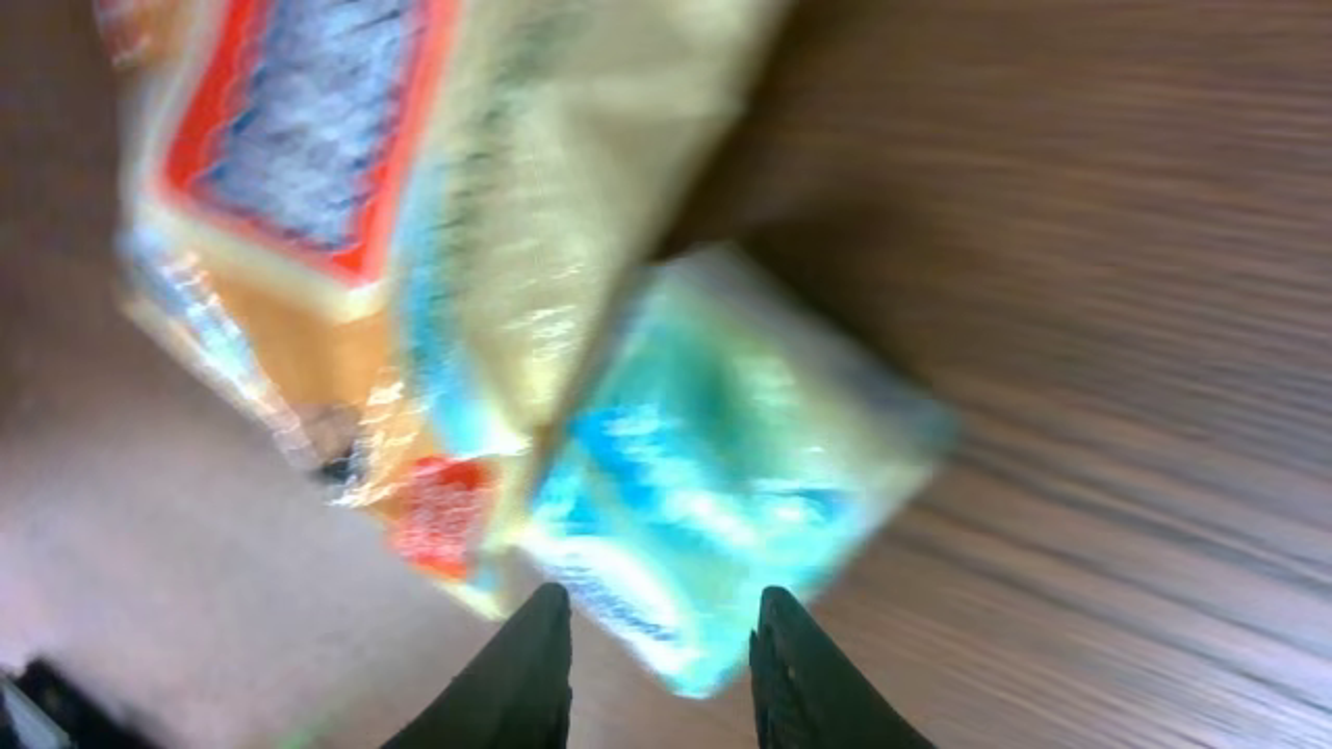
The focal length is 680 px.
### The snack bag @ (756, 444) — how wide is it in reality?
5.2 centimetres

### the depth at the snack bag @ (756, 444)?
11.1 centimetres

